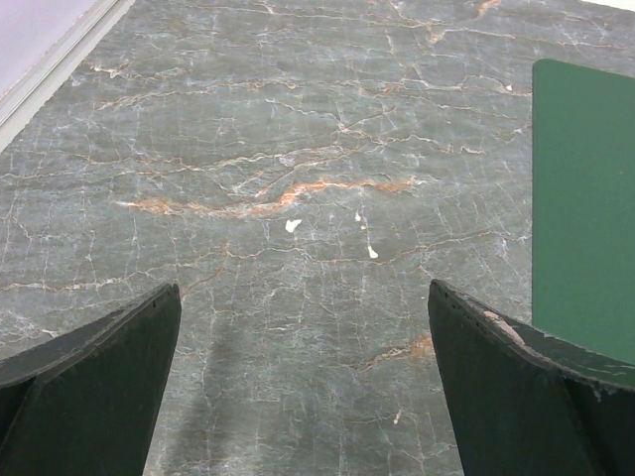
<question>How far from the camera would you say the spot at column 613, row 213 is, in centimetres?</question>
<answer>about 26.6 centimetres</answer>
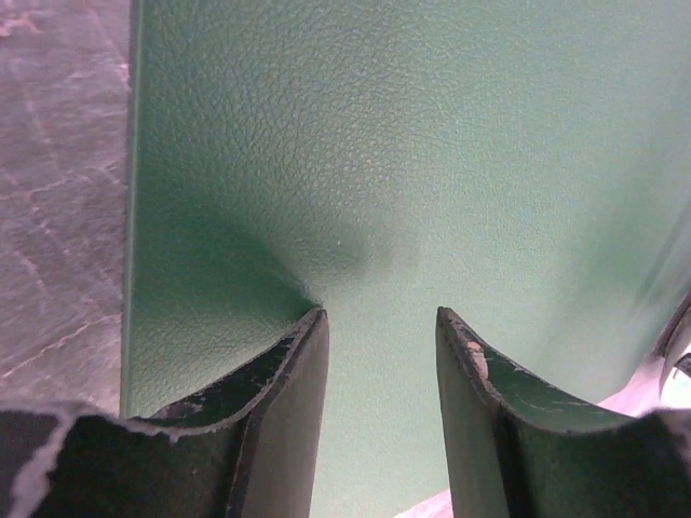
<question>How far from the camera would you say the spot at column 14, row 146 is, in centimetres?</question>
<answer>about 9.0 centimetres</answer>
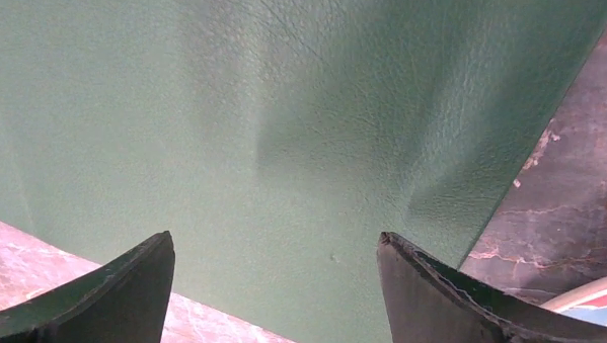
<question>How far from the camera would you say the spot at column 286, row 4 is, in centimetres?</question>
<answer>about 13.6 centimetres</answer>
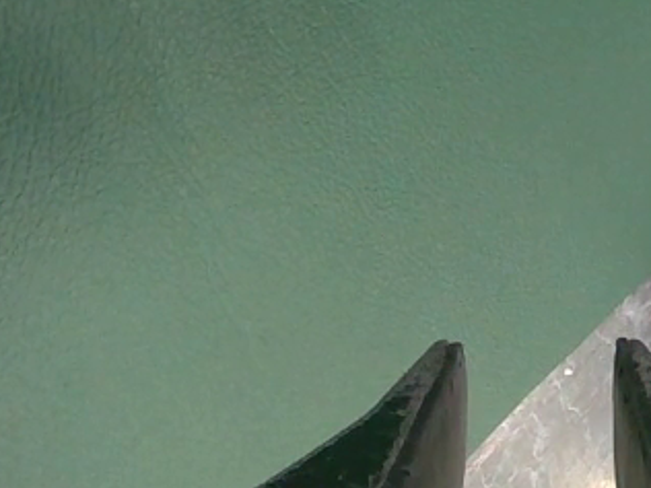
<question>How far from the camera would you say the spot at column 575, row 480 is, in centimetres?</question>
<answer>about 37.3 centimetres</answer>
